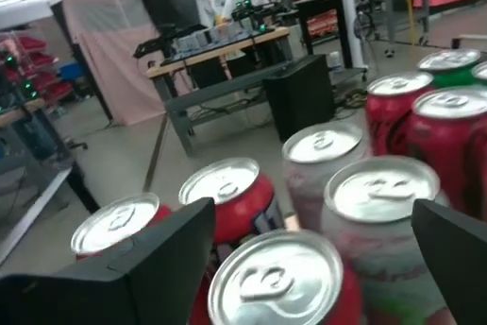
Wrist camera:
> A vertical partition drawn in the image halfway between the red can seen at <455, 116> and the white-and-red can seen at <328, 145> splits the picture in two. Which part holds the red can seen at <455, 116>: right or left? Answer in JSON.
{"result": "right"}
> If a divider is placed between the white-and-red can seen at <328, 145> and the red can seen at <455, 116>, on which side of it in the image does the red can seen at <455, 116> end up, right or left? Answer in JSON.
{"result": "right"}
